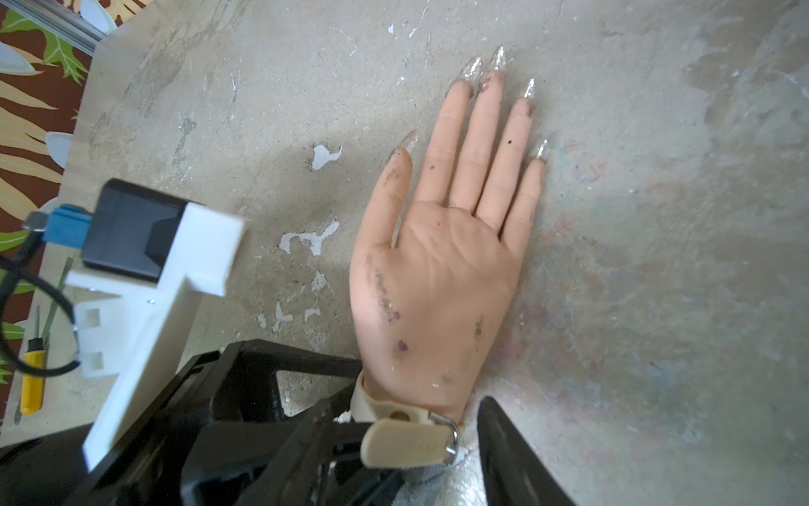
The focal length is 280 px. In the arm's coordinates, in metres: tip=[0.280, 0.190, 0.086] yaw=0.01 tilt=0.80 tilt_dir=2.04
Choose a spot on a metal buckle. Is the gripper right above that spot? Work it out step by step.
Metal buckle: at (442, 420)
Spot straight below the gripper: (441, 389)
Gap right in the image: about 0.000 m
Gap up in the image: about -0.013 m
Image right, in the arm's axes = (cos(yaw), sin(yaw)) = (cos(0.01), sin(0.01)) = (1.000, 0.010)
Image up, in the arm's axes = (-sin(yaw), cos(yaw)) = (-0.010, 1.000)
Move = gap right * image right + gap up * image up = 0.000 * (1.000, 0.010) + (-0.013) * (-0.010, 1.000) = (0.000, -0.013) m
Target = tip + move = (0.280, 0.190) + (0.000, -0.013) = (0.280, 0.177) m
Distance to move = sqrt(0.000^2 + (-0.013)^2) = 0.013 m
Lined up (within 0.02 m)? 0.013 < 0.02, so yes
